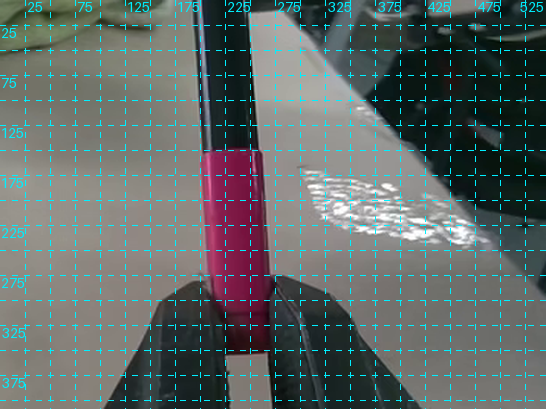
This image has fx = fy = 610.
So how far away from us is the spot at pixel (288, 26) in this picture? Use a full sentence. The scene depth at the spot at pixel (288, 26) is 49.8 centimeters.
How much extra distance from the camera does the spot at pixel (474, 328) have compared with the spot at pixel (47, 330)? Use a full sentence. Taking the spot at pixel (47, 330) as the reference, the spot at pixel (474, 328) is farther away by 8.1 centimeters.
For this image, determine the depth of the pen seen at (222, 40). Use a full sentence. The distance from the camera to the pen seen at (222, 40) comes out to 10.3 centimeters.
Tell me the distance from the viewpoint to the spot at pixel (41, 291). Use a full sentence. Relative to the camera, the spot at pixel (41, 291) sits at a depth of 15.5 centimeters.
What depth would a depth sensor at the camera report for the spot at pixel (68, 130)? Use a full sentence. The spot at pixel (68, 130) sits 23.6 centimeters from the camera.
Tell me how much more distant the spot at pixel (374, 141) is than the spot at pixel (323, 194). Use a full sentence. Relative to the spot at pixel (323, 194), the spot at pixel (374, 141) is further back by 8.2 centimeters.
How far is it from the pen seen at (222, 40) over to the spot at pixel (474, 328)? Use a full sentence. Taking depth into account, the pen seen at (222, 40) and the spot at pixel (474, 328) are 16.3 centimeters apart.
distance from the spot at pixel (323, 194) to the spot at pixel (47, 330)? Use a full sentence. In the real scene, the spot at pixel (323, 194) and the spot at pixel (47, 330) are separated by 15.6 centimeters, point to point.
